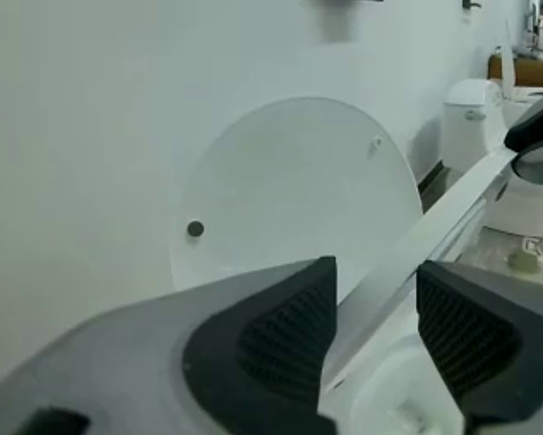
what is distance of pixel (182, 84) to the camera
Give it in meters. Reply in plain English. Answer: Pixel (182, 84) appears at a camera distance of 0.462 meters.
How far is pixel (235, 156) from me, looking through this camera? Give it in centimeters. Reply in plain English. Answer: In this image, the depth of pixel (235, 156) is roughly 27.2 centimeters.
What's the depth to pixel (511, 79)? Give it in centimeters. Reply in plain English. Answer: Pixel (511, 79) lies at roughly 104.7 centimeters from the camera.
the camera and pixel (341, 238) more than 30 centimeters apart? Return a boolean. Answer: True
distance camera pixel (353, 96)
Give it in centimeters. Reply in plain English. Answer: The range from the camera to pixel (353, 96) is 70.3 centimeters.
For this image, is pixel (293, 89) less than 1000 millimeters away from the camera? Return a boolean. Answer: True
